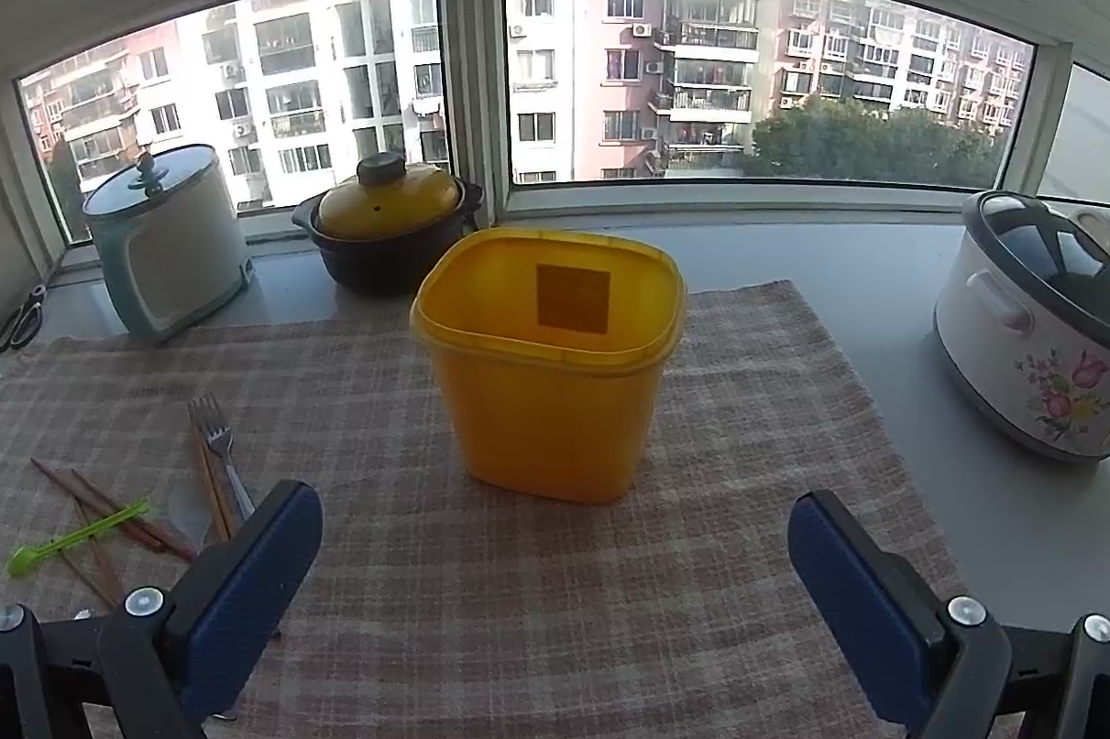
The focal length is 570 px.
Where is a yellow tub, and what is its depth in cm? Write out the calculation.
Pixel: (557, 298)
Endpoints: (512, 489), (564, 232)
Span in the image = √((564 − 512)² + (489 − 232)²) = 262 px
Real span ≈ 17.1 cm
Distance from the camera = focal length × real span ÷ span in the image = 570 × 17.1 ÷ 262 = 37.2 cm
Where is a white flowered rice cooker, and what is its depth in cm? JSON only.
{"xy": [1021, 277], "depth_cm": 32.2}
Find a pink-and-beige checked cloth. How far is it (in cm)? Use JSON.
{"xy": [497, 682], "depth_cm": 26.4}
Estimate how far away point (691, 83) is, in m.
0.625
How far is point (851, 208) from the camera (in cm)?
70.0
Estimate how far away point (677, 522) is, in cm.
34.7
